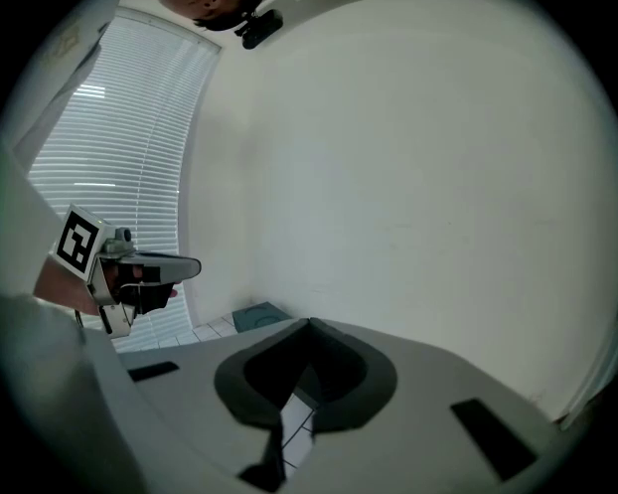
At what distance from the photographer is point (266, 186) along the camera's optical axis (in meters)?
0.595

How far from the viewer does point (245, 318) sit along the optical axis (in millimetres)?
436

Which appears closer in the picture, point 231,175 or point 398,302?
point 398,302

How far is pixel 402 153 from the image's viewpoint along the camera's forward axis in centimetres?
32.3

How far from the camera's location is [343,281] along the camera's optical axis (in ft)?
1.443

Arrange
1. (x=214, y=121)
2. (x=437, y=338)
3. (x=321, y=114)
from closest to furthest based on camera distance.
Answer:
(x=437, y=338)
(x=321, y=114)
(x=214, y=121)

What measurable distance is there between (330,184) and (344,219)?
0.394 ft

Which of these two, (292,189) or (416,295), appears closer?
(416,295)

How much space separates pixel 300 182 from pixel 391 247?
365 mm

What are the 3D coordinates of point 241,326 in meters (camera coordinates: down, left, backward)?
(0.234, 0.198, -0.391)

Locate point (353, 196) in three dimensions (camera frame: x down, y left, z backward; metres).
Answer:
(-0.146, -0.127, -0.410)

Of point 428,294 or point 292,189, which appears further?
point 292,189

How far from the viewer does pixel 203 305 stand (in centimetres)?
49.8

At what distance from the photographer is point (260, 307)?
1.683ft

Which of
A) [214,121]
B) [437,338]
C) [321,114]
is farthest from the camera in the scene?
[214,121]

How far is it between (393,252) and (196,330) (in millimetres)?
706

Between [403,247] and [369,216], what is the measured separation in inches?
4.85

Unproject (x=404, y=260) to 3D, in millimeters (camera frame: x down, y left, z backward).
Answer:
(36, -245, -345)

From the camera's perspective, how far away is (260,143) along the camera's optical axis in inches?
23.88

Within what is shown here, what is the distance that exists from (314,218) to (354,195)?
0.477ft

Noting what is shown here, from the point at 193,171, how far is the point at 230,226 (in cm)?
27.5

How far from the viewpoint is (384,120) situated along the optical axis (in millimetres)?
334

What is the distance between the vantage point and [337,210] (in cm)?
43.9
